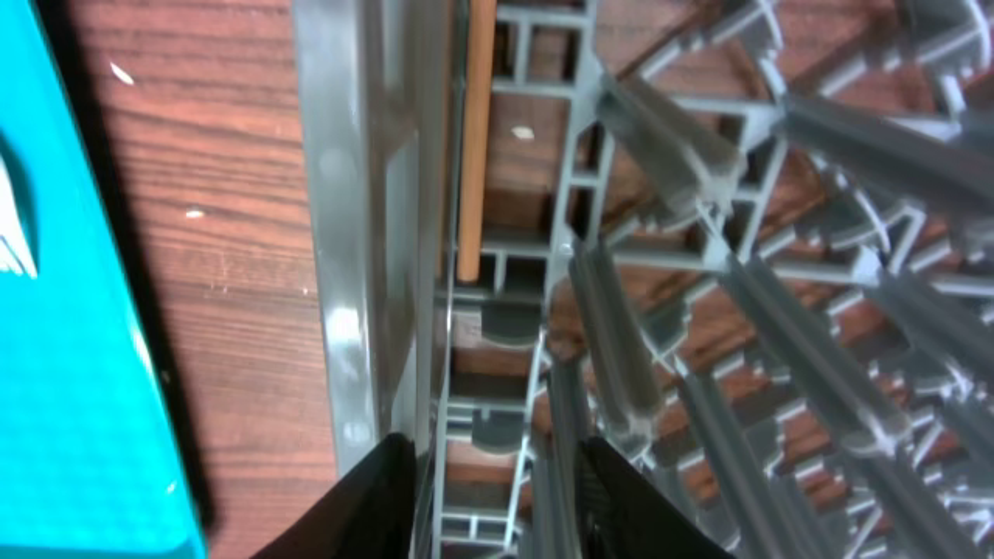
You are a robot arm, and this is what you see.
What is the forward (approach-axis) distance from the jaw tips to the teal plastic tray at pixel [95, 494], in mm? 118
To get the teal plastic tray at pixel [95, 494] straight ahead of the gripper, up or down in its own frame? down
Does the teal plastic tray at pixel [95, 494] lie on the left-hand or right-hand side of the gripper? left
